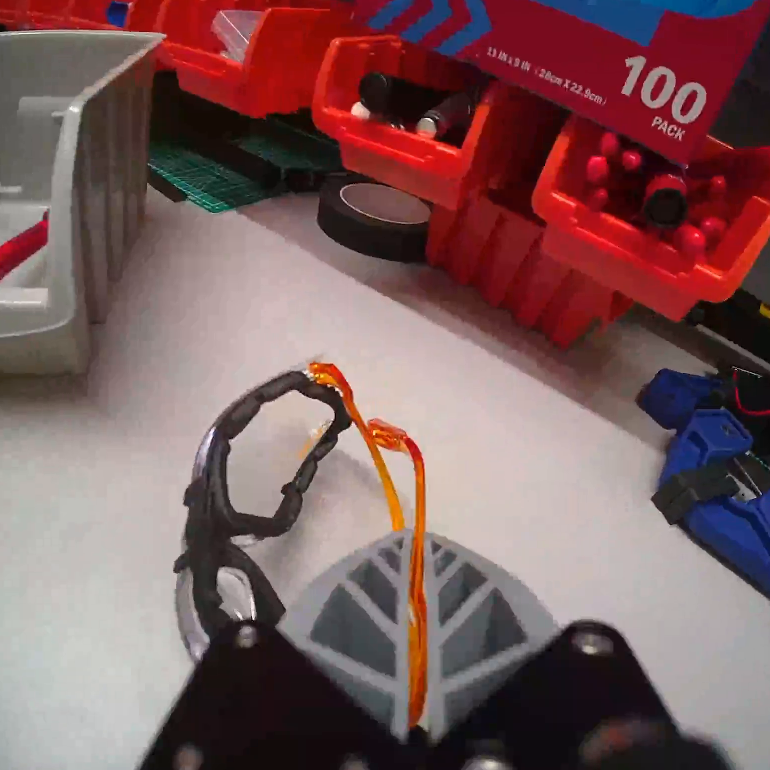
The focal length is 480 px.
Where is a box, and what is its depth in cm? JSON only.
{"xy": [631, 23], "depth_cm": 17.0}
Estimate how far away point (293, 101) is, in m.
0.323
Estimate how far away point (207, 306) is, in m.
0.283
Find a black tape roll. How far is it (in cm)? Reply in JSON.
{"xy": [374, 218], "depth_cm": 37.2}
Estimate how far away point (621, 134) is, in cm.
20.0
